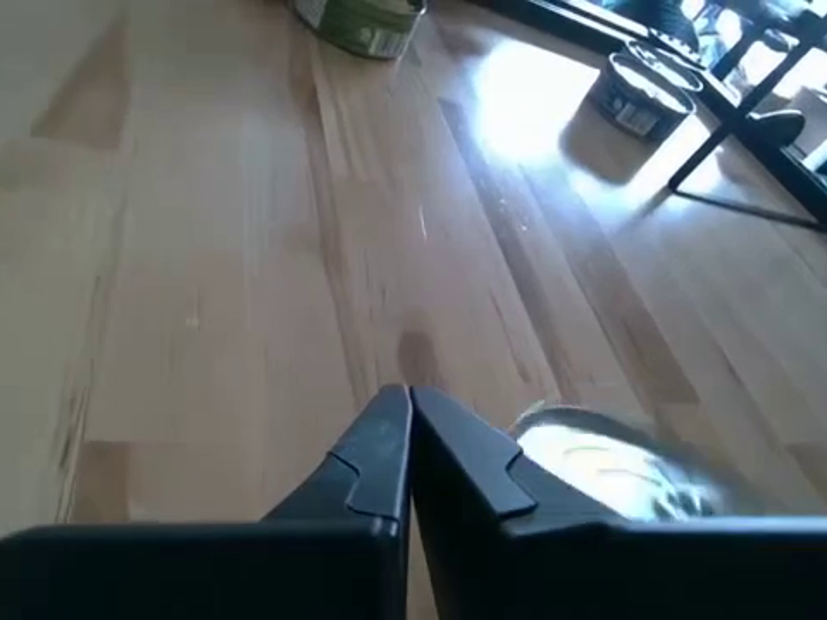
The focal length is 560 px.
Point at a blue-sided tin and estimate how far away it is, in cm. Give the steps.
Pixel: (636, 97)
Edges: (601, 73), (676, 128)
Apparent span = √((676 - 601)² + (128 - 73)²) = 93 px
Physical span ≈ 7.8 cm
Depth = focal length · physical span / apparent span = 560 · 7.8 / 93 = 47.0 cm
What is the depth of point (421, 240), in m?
0.26
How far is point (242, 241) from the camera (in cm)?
21.7
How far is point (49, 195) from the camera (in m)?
0.20
